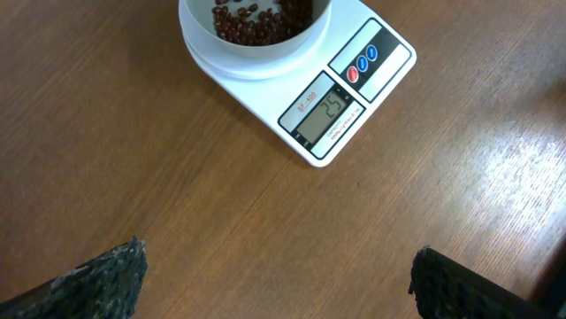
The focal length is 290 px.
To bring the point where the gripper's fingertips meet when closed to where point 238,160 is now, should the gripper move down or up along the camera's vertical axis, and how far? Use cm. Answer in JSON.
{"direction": "up", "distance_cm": 3.3}

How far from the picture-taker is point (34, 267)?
0.277 m

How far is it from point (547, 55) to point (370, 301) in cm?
30.8

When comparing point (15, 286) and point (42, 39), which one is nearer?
point (15, 286)

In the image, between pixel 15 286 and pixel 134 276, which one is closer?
pixel 134 276

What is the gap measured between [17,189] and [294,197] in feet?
0.923

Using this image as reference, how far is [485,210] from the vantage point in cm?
27.3

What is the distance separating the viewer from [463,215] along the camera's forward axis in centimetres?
27.3

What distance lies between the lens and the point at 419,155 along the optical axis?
28.3cm

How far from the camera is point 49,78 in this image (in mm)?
307

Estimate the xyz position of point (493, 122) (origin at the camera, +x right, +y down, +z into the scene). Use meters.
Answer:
(0.211, -0.038, 0.285)

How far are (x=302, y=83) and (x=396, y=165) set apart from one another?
12.1 cm

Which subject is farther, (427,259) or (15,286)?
(15,286)

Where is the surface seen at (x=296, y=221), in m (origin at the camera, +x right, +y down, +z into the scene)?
(0.013, 0.058, 0.276)

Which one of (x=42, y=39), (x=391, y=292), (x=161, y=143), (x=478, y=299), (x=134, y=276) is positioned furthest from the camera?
(x=42, y=39)

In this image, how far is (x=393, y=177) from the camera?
11.03 inches

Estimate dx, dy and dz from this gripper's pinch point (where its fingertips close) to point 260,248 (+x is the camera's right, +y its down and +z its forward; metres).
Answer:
(-0.021, 0.050, 0.178)

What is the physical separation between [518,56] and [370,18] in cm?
16.2

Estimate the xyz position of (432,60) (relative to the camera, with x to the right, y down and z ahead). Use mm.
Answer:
(156, -104, 297)

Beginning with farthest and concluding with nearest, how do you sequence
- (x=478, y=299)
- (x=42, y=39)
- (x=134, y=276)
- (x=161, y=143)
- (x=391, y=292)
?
(x=42, y=39) > (x=161, y=143) > (x=391, y=292) > (x=134, y=276) > (x=478, y=299)

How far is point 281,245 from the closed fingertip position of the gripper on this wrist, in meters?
0.184

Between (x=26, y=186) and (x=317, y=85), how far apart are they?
0.309 metres

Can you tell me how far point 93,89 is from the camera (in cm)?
30.3

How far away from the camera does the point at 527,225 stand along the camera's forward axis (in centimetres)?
27.0

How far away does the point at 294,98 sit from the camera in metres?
0.271

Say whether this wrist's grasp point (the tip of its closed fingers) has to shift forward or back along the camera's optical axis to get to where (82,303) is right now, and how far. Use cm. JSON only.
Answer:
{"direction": "back", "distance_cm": 2.8}

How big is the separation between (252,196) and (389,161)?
0.456ft
